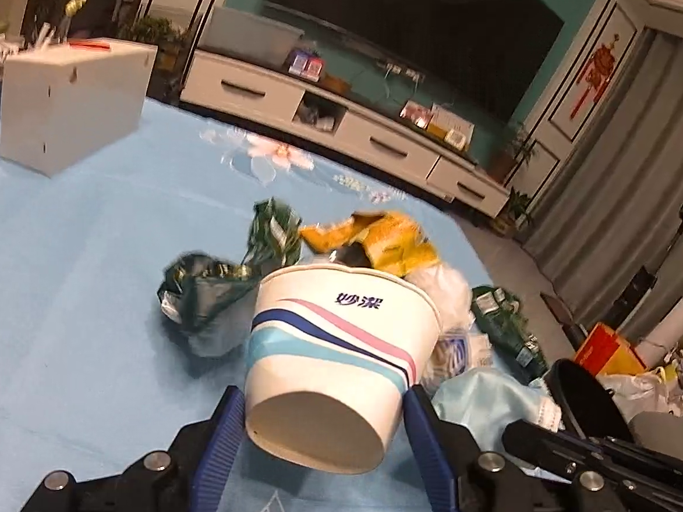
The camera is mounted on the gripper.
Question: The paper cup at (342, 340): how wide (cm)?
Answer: 6.2 centimeters

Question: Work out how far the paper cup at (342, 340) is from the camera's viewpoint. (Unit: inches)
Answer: 5.0 inches

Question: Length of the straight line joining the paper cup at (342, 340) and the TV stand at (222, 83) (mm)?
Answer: 1814 millimeters

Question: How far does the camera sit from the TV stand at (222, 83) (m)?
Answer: 1.477 meters

